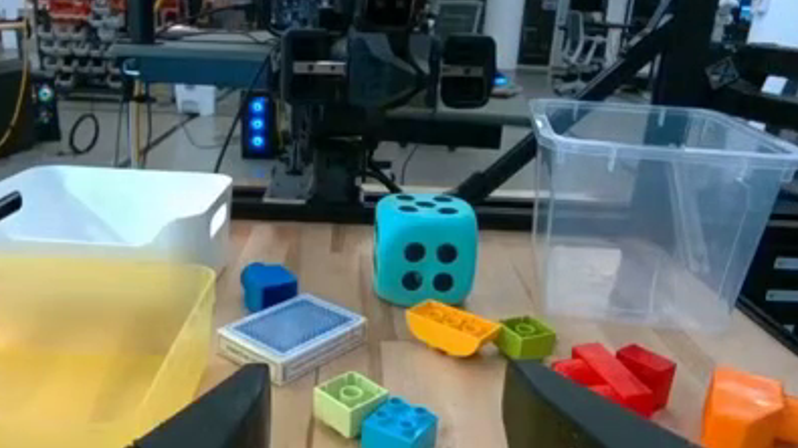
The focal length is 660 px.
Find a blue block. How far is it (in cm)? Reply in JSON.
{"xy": [399, 428], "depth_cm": 35.9}
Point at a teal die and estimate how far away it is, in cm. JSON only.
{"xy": [425, 225], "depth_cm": 52.4}
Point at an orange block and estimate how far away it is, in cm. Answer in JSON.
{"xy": [754, 416], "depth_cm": 36.3}
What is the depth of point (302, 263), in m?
0.63
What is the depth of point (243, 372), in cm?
10.0
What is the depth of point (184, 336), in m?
0.36
